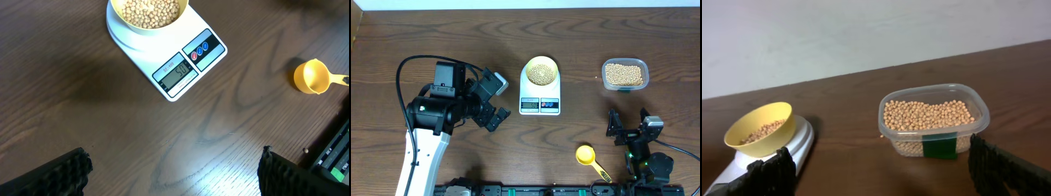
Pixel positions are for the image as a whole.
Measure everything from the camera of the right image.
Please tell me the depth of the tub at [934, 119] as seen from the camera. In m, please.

About 0.295 metres.

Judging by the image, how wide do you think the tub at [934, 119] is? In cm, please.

Around 15.2 centimetres, I'd say.

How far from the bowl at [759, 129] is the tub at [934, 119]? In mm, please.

It's about 350 millimetres.

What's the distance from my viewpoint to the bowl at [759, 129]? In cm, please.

Approximately 36.8 centimetres.

